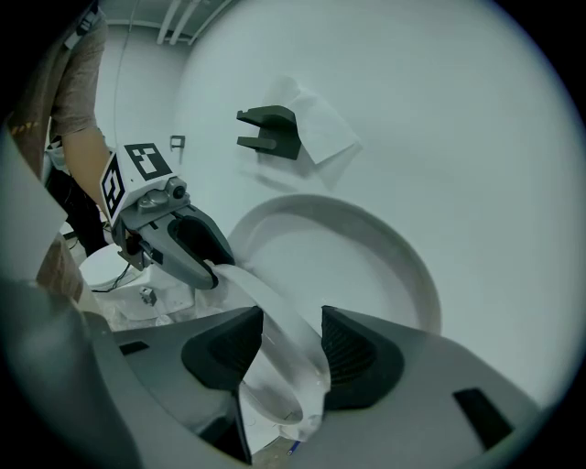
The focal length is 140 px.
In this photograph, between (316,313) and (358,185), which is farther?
(358,185)

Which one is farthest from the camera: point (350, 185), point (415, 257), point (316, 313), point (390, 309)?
point (350, 185)

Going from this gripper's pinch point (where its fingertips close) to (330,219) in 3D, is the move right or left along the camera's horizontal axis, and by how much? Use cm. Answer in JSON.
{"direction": "right", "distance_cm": 4.7}

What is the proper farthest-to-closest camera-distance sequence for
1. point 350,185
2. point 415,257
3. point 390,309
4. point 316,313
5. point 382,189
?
point 350,185, point 382,189, point 316,313, point 390,309, point 415,257

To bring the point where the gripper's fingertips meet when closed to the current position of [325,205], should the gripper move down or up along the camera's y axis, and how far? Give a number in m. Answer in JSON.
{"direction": "up", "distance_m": 0.084}

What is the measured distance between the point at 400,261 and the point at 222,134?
2.392 ft

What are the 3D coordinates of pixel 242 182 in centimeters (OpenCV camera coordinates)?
(-19.0, -19.4, 47.5)

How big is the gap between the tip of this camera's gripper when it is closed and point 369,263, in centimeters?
9.5

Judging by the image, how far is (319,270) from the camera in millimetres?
173

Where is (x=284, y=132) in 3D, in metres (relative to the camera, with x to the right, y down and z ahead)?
(-0.025, -0.278, 0.323)

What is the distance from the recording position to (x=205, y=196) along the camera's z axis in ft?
2.21

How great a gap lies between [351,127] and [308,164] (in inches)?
5.03

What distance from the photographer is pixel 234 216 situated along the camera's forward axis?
54.6 cm

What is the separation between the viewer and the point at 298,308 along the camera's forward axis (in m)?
0.20

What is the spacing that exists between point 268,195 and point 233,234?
0.23m

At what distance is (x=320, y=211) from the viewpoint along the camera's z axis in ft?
0.49

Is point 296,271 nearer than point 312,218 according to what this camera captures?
No

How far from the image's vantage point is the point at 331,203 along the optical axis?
13.4 centimetres

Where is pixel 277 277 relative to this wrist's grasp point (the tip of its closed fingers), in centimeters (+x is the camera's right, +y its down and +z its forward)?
(-1.8, 1.5, 11.1)

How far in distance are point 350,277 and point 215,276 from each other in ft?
0.51

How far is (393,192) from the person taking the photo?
0.22m

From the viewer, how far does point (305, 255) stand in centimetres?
18.3

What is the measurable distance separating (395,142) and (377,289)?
10.28 inches

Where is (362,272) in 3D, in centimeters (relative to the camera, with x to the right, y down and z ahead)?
(7.6, 4.1, 14.1)

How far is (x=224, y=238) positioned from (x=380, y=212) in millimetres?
287

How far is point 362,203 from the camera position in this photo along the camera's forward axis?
0.872 feet

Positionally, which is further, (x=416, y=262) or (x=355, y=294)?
(x=355, y=294)
